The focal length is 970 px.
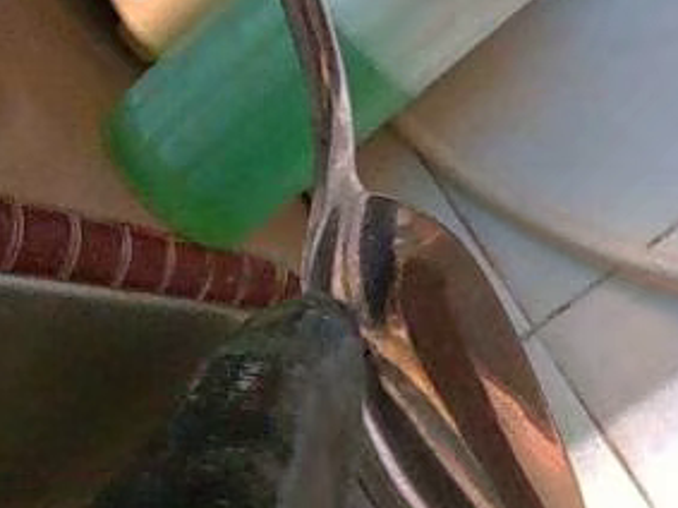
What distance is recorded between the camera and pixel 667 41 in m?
0.409

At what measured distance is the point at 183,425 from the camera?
73 millimetres

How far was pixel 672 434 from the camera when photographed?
0.386 meters

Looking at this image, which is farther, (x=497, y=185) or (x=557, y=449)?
(x=497, y=185)

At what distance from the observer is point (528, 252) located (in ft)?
1.393

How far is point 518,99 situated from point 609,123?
44 mm

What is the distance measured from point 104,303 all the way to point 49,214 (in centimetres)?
3.2

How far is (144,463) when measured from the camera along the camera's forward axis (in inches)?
2.79

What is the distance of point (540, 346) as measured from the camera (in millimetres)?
416

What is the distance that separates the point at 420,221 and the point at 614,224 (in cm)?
27.6

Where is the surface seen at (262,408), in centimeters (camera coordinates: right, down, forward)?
(-0.6, 1.2, 7.3)

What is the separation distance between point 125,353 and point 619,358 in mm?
210

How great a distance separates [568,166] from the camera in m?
0.421

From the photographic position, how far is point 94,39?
13.14 inches

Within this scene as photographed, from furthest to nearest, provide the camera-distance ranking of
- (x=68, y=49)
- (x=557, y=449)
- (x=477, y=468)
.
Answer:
(x=68, y=49) > (x=557, y=449) > (x=477, y=468)

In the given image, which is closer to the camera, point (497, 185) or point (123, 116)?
point (123, 116)

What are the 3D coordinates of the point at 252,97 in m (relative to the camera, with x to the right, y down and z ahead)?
(-0.024, -0.045, 0.284)
